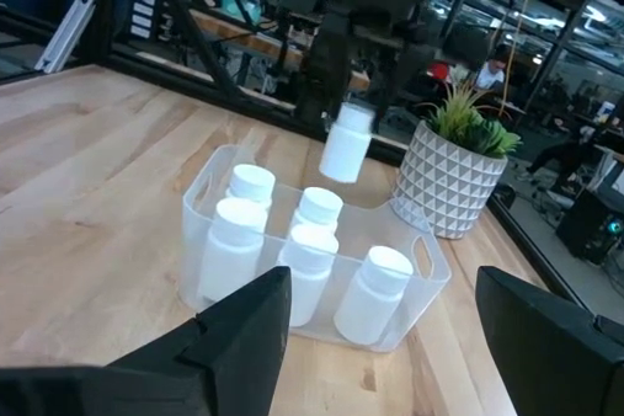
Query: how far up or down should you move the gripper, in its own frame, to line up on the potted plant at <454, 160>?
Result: Down 2.0 inches.
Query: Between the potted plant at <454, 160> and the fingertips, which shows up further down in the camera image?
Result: The fingertips.
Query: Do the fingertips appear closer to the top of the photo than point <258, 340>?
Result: Yes.
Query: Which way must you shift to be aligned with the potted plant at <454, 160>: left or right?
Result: Right.
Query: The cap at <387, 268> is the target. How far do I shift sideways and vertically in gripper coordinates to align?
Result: Right 0.5 inches, down 2.9 inches.
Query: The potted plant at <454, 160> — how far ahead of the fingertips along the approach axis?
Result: About 15.8 inches.
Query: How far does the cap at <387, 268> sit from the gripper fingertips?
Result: About 6.7 inches.
